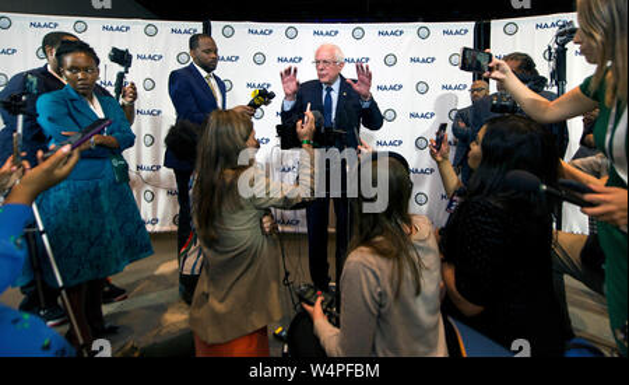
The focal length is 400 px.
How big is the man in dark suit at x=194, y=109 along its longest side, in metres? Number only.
1.719

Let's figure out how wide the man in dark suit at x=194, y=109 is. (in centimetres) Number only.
47.4

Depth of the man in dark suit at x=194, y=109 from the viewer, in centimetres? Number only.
255.7

